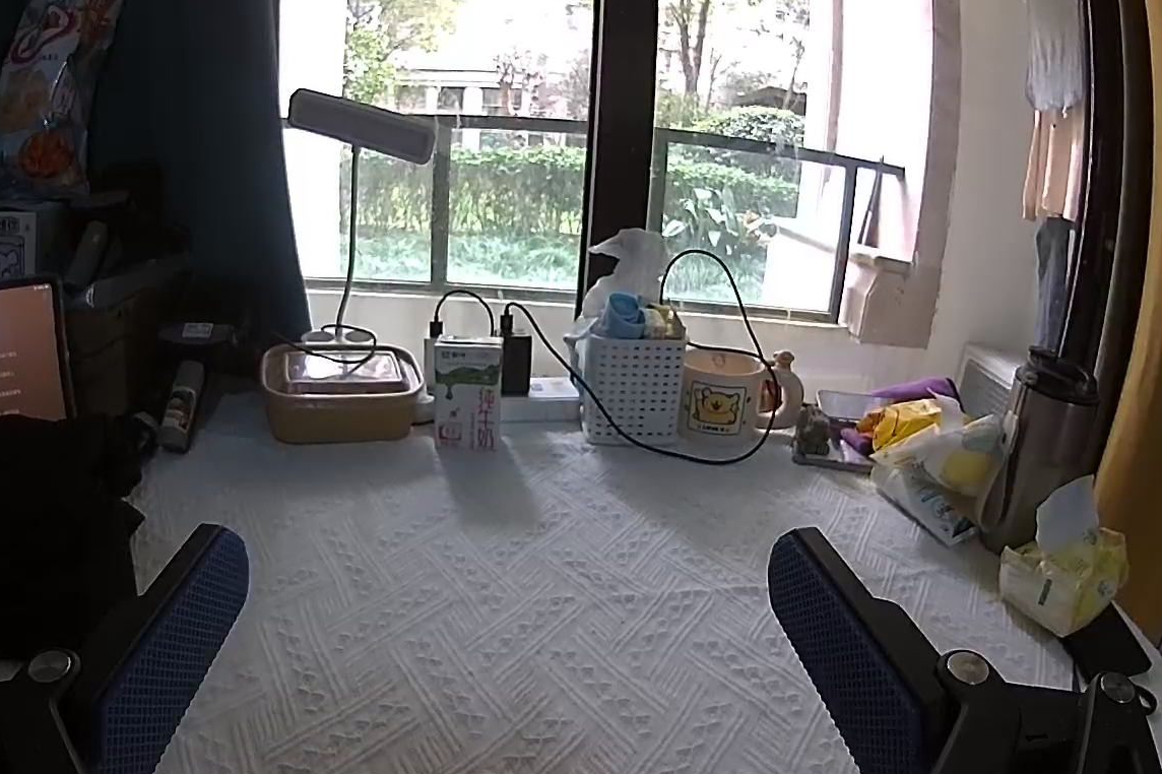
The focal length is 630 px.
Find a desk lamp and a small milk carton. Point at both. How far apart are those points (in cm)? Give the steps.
Desk lamp: at (364, 125), depth ≈ 56.6 cm
Small milk carton: at (469, 405), depth ≈ 60.1 cm
Difference in the image plane ≈ 28.9 cm
Depth difference = 60.1 - 56.6 = 3.5 cm
Distance = √(difference in the image plane² + depth difference²) = √(28.9² + 3.5²) = 29.1 cm
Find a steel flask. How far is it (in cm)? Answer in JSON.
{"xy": [1043, 451], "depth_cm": 35.4}
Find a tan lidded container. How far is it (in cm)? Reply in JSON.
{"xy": [339, 405], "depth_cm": 57.9}
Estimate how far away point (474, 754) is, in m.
0.275
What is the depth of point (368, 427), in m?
0.602
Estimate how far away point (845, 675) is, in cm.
7.7
